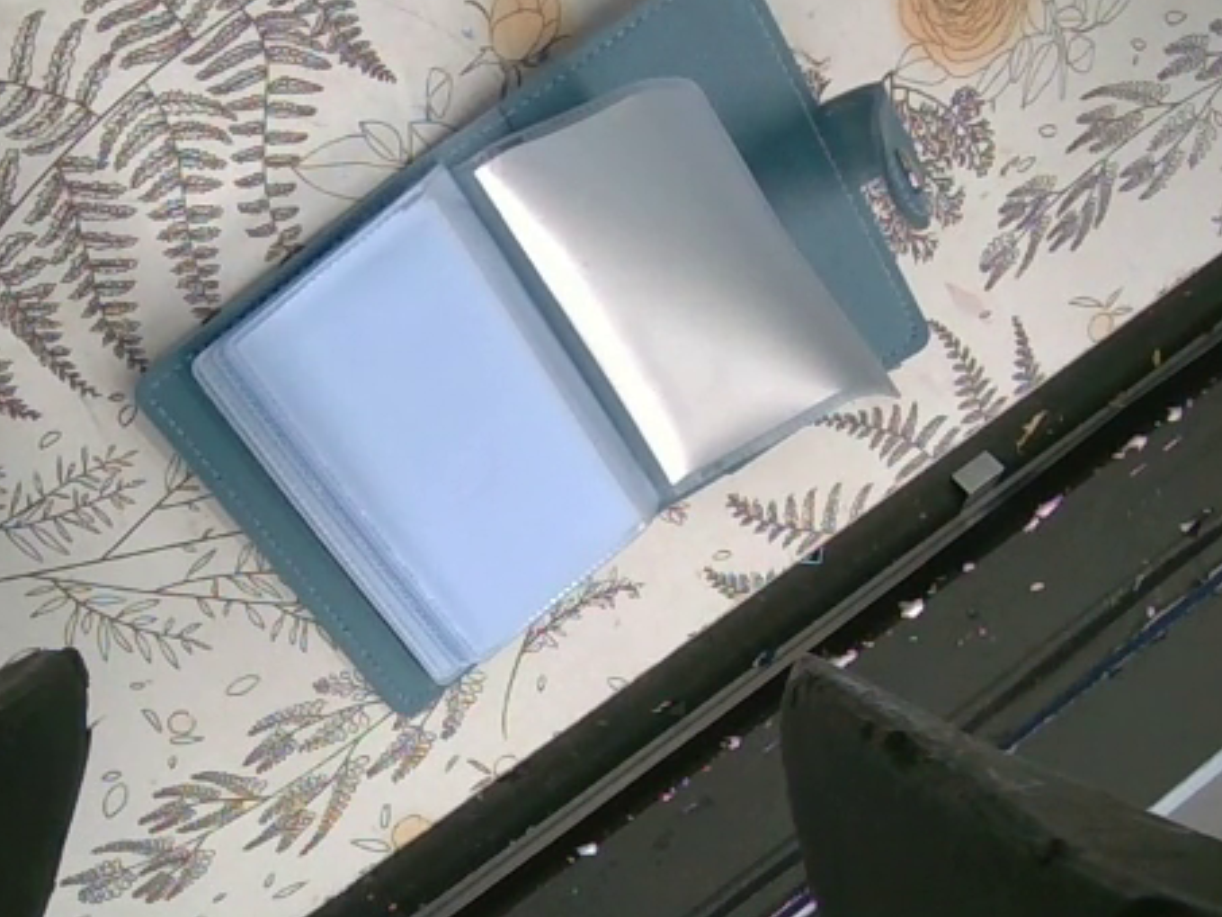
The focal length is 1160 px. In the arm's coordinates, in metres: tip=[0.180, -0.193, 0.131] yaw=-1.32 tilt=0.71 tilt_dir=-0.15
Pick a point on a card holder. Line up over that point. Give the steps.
Card holder: pixel (273, 462)
Going straight down, the gripper lands at: (269, 503)
Offset right in the picture ≈ 0.000 m
Offset up in the picture ≈ 0.009 m
Picture right, in the arm's axes = (cos(yaw), sin(yaw)) = (cos(-1.32), sin(-1.32)) = (0.248, -0.969)
Picture up, in the arm's axes = (-sin(yaw), cos(yaw)) = (0.969, 0.248)
Move = offset right × picture right + offset up × picture up = 0.000 × (0.248, -0.969) + 0.009 × (0.969, 0.248) = (0.009, 0.002) m
Target = tip + move = (0.180, -0.193) + (0.009, 0.002) = (0.189, -0.191) m
Distance to move = √(0.009² + 0.002²) = 0.009 m
Lined up already (within 0.02 m)? 0.009 < 0.02, so yes
